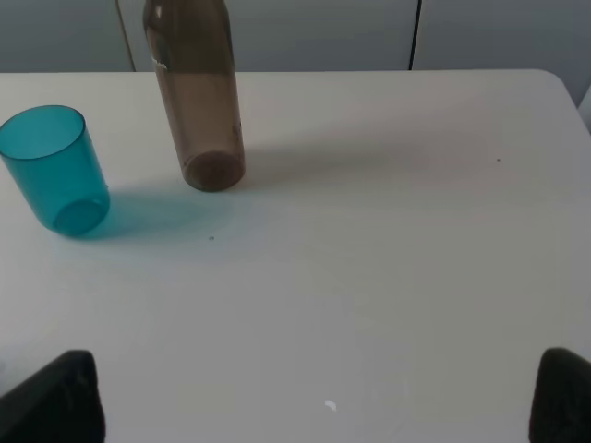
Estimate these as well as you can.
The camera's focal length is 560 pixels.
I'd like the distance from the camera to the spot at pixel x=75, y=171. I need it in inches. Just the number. 16.9
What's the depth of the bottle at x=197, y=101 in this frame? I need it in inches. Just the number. 17.0
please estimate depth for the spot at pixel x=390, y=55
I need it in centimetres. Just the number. 77.7
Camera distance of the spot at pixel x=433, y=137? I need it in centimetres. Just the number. 56.8
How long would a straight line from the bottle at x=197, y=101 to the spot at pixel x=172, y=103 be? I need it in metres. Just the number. 0.020
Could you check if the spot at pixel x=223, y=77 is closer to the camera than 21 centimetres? nope
